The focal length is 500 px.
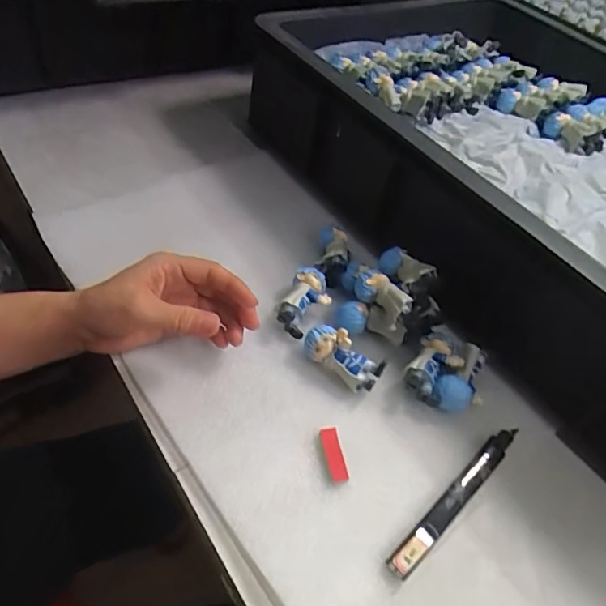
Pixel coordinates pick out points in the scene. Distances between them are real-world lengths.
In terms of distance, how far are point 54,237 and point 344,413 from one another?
283mm

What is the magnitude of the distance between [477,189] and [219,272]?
0.632 ft

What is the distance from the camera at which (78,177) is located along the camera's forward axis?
48.8 centimetres

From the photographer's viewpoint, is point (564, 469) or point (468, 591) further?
point (564, 469)

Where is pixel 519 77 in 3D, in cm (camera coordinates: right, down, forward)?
(27.1, -28.2, 62.2)

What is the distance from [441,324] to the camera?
1.342 ft

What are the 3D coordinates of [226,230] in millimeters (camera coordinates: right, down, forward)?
(-72, -68, 470)

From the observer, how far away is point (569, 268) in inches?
12.61

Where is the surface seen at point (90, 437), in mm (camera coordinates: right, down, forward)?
(-262, 165, 613)

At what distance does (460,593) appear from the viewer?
0.298m

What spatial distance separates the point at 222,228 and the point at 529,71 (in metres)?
0.449

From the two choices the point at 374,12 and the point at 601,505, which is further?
the point at 374,12

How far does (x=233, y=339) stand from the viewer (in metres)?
0.357

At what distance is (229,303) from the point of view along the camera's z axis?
1.184 feet

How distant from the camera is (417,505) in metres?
0.323

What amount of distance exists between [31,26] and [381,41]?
1.288 feet

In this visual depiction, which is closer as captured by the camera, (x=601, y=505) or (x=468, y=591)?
(x=468, y=591)

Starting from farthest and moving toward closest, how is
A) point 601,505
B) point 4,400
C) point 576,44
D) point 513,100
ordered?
1. point 4,400
2. point 576,44
3. point 513,100
4. point 601,505

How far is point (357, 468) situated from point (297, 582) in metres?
0.082

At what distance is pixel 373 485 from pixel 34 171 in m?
0.422

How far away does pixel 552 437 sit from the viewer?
0.377 meters

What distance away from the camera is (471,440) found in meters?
0.359

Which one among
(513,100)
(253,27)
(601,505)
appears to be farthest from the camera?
(513,100)
